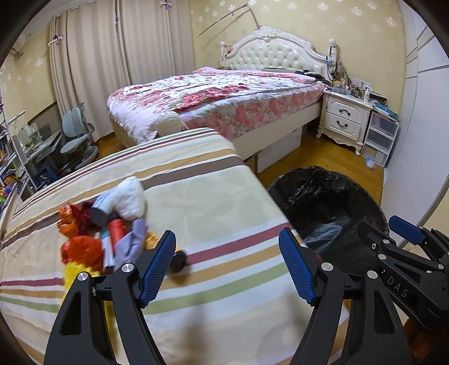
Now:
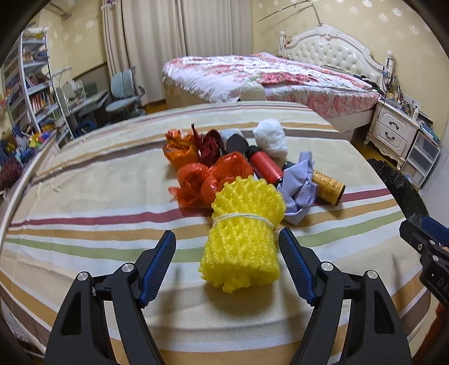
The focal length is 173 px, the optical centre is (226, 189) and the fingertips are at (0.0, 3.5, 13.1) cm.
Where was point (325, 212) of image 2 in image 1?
[167, 279]
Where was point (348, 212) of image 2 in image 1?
[199, 275]
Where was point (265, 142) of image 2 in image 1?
[118, 209]
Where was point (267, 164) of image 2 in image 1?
[115, 233]
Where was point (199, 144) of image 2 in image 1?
[78, 218]
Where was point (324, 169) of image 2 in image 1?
[185, 222]
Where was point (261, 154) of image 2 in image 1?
[115, 221]
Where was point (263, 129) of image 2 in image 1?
[115, 195]
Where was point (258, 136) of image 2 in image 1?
[113, 203]
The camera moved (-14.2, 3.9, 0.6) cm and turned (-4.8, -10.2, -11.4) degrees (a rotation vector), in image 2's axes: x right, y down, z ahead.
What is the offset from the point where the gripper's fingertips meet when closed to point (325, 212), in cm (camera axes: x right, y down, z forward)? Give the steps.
In image 1: (167, 279)
Lens distortion: too large to triangulate
Estimated depth: about 14.9 cm
Right of the camera: about 9.8 cm
Down from the camera: about 2.3 cm
Offset = (right, down, depth) - fingertips = (9.8, 2.3, 14.9) - (0.0, 3.5, 13.1) = (9.8, -1.2, 1.8) cm
Between the fingers? no
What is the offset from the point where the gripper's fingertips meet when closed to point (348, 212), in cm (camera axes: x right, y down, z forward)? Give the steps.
In image 1: (199, 275)
Lens distortion: too large to triangulate
Estimated depth: about 14.6 cm
Right of the camera: about 12.8 cm
Down from the camera: about 2.4 cm
Offset = (right, down, depth) - fingertips = (12.8, 2.4, 14.6) - (0.0, 3.5, 13.1) = (12.8, -1.1, 1.5) cm
Between the fingers? no
